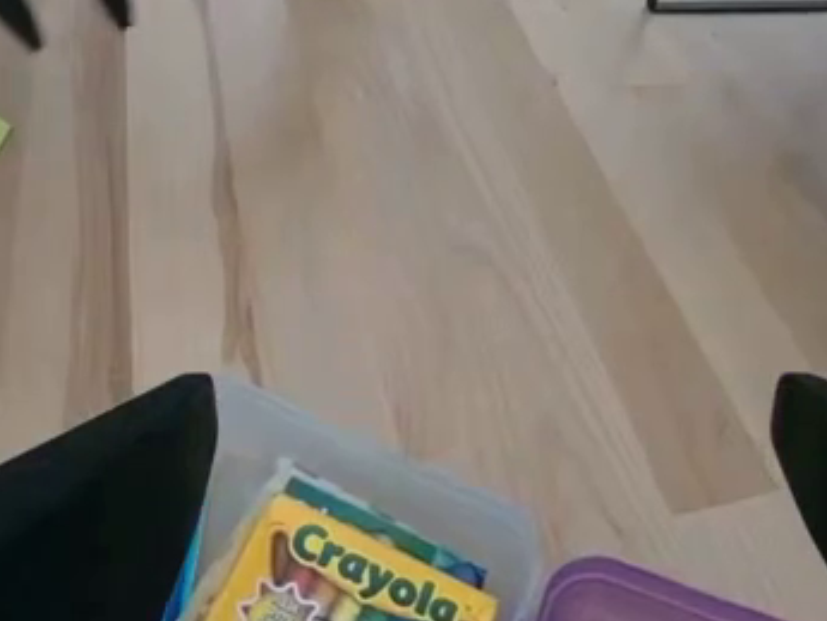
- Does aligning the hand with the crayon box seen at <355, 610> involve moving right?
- No.
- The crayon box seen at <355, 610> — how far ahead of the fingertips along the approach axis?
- 6.6 centimetres.
